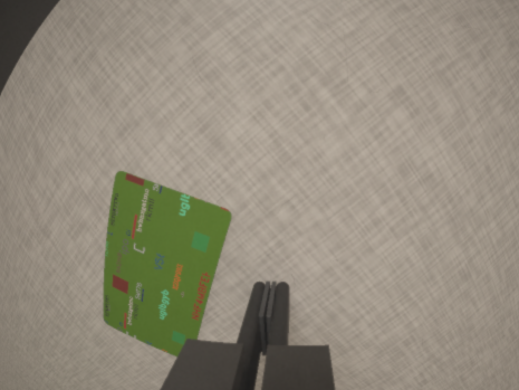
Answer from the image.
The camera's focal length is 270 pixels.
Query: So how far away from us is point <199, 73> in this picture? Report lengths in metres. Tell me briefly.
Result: The camera is 0.094 m from point <199, 73>.
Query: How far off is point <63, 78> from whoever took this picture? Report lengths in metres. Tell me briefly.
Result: Point <63, 78> sits about 0.099 m away.
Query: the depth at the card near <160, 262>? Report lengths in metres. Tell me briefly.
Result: Depth: 0.108 m.
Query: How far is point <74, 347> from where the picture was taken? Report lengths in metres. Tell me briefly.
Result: Around 0.130 m.
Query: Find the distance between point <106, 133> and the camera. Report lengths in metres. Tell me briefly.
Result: I'd estimate 0.102 m.
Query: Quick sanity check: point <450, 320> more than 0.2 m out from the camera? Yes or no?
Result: no
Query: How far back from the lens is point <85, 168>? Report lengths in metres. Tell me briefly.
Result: Around 0.106 m.
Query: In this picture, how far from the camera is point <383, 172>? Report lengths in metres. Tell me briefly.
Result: It's roughly 0.094 m from the lens.
